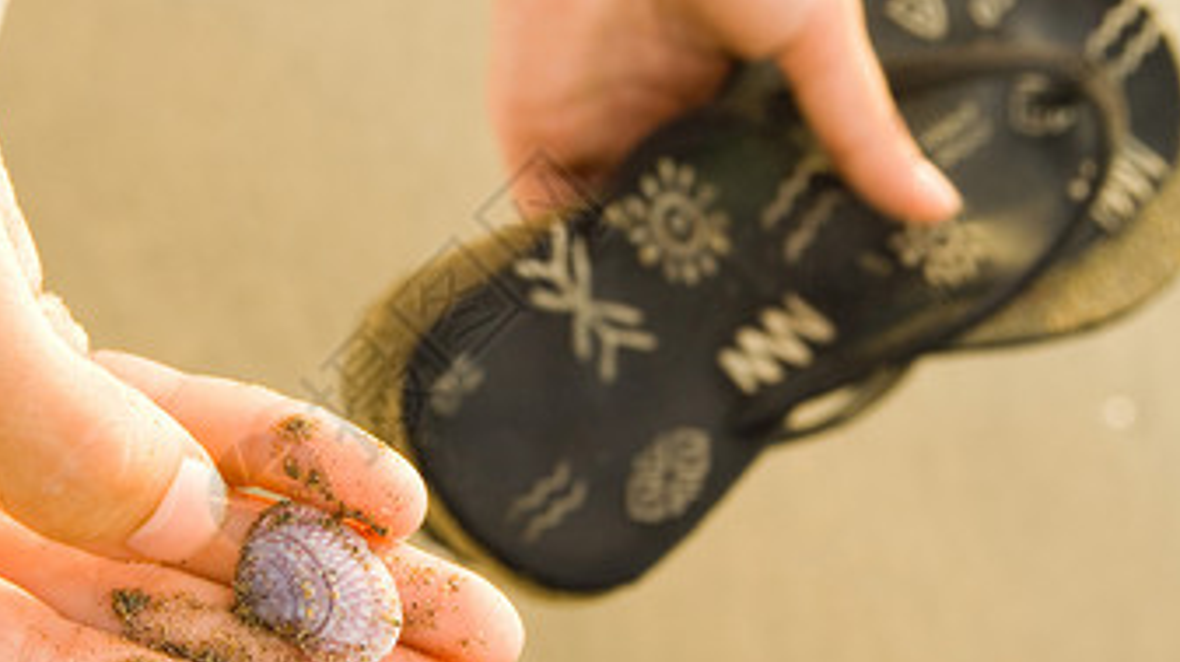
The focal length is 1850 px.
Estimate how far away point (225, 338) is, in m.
0.56
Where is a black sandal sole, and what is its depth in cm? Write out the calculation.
Location: (758, 271)
Edges: (428, 481), (1129, 26)
Apparent size = √((1129 − 428)² + (481 − 26)²) = 836 px
True size ≈ 21.5 cm
Distance = focal length × true size / apparent size = 1850 × 21.5 / 836 = 47.6 cm
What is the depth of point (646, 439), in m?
0.47
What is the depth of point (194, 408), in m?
0.34
